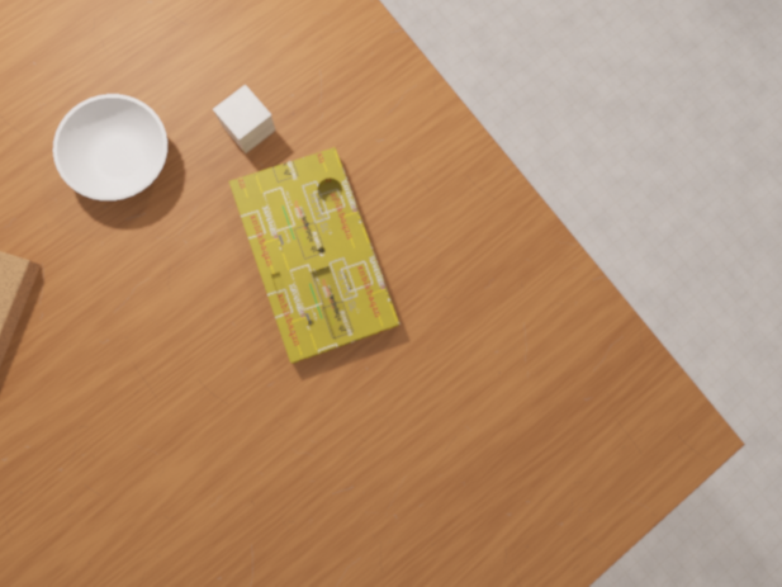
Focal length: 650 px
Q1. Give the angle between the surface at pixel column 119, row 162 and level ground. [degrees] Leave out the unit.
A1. 0

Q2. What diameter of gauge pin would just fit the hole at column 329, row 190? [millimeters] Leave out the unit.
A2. 25

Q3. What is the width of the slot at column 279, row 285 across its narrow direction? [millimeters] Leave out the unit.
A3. 9

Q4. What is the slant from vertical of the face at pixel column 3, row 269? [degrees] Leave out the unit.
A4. 90

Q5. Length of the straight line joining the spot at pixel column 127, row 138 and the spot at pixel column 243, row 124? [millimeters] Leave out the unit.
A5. 127

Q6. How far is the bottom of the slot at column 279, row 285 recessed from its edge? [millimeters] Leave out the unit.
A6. 4

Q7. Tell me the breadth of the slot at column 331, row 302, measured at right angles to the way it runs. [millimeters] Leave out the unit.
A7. 19

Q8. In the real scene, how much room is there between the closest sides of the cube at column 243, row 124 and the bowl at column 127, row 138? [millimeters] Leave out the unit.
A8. 51

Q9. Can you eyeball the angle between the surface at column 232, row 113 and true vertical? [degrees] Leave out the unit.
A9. 90

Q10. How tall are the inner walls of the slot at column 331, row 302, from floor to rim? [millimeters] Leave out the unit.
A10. 6

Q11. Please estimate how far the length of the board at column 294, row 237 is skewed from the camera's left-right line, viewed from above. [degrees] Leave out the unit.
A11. 70

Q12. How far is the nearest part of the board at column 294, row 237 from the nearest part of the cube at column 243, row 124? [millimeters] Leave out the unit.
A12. 29

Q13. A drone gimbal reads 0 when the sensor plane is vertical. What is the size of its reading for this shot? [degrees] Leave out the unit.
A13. 82

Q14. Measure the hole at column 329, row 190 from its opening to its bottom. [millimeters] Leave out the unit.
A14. 15

